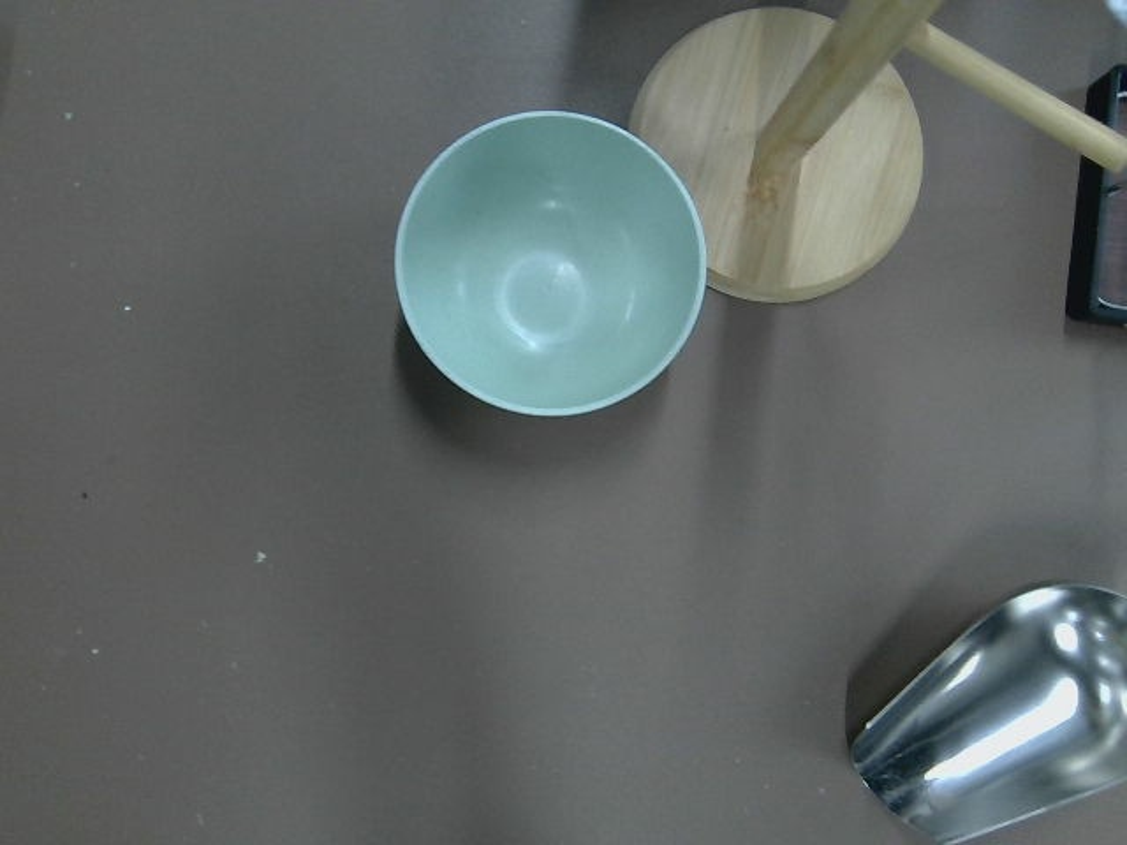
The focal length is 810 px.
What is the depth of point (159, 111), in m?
0.405
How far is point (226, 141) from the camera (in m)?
0.405
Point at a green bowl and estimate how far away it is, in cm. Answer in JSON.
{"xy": [550, 245], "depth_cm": 39.9}
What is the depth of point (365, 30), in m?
0.412
